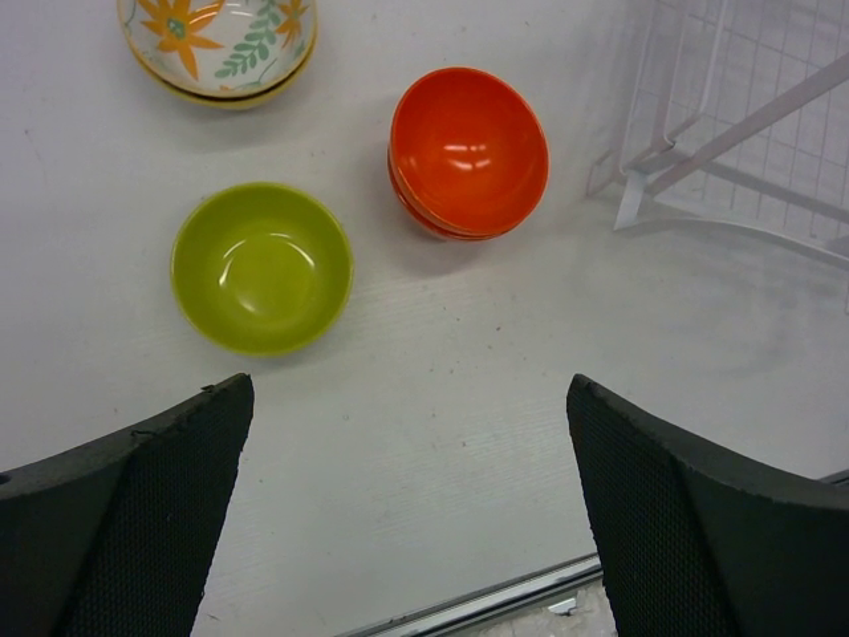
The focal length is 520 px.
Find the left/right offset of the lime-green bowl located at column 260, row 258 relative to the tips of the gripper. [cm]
11.3 cm to the left
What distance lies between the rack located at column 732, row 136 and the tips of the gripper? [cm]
approximately 27.1 cm
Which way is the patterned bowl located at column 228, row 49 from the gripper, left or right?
left
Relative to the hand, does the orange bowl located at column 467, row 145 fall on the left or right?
right
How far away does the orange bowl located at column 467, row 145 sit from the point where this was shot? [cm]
approximately 37.9 cm
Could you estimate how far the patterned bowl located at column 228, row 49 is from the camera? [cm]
approximately 37.2 cm
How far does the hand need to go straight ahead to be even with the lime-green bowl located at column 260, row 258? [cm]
approximately 19.9 cm
